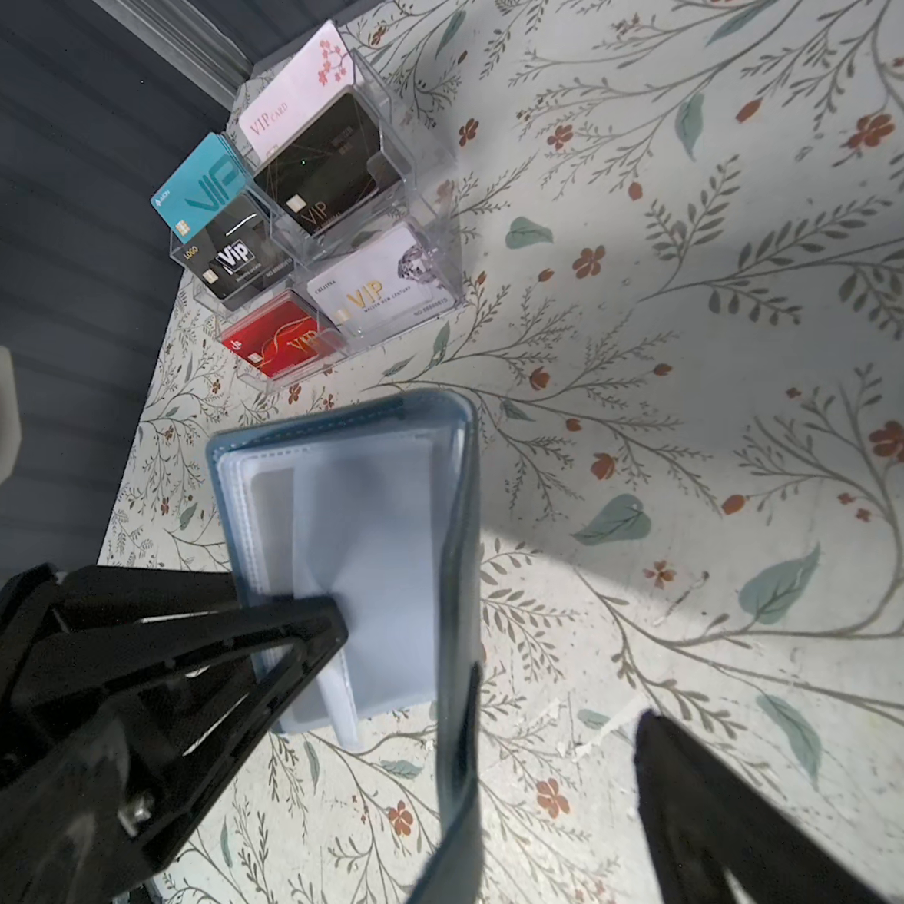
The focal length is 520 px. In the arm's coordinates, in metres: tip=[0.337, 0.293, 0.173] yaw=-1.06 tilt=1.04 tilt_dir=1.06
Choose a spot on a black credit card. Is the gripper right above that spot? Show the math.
Black credit card: pixel (329, 170)
Where the gripper would land: (446, 732)
Offset right in the picture ≈ -0.106 m
Offset up in the picture ≈ 0.268 m
Picture right, in the arm's axes = (cos(yaw), sin(yaw)) = (cos(-1.06), sin(-1.06)) = (0.489, -0.872)
Picture up, in the arm's axes = (-sin(yaw), cos(yaw)) = (0.872, 0.489)
Move = offset right · picture right + offset up · picture up = -0.106 · (0.489, -0.872) + 0.268 · (0.872, 0.489) = (0.182, 0.223) m
Target = tip + move = (0.337, 0.293) + (0.182, 0.223) = (0.519, 0.516) m
Distance to move = √(0.182² + 0.223²) = 0.288 m
Lined up (within 0.02 m)? 0.288 ≥ 0.02, so no
